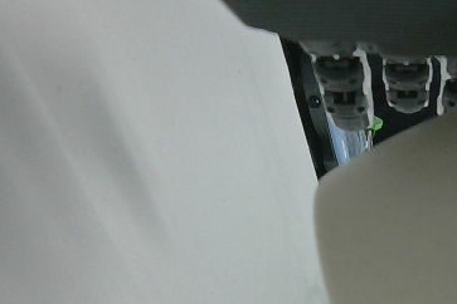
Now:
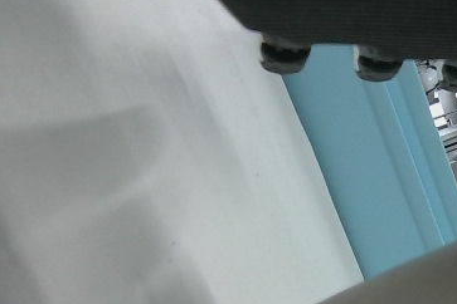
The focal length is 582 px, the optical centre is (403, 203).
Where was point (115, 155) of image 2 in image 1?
out of view
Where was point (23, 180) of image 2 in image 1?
out of view
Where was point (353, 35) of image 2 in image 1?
on the gripper
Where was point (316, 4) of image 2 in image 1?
on the gripper
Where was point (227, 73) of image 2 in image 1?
out of view
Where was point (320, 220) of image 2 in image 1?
out of view
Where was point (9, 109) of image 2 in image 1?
out of view
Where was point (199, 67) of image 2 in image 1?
out of view
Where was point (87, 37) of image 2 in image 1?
out of view
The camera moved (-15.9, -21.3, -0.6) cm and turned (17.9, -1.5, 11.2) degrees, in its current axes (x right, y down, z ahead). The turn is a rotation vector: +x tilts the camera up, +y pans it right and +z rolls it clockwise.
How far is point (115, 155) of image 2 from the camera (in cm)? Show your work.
Match in image 1: out of view, so can't triangulate
Depth ≈ 18.7 cm
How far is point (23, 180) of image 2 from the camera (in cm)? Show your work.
Match in image 1: out of view, so can't triangulate
Depth ≈ 13.9 cm
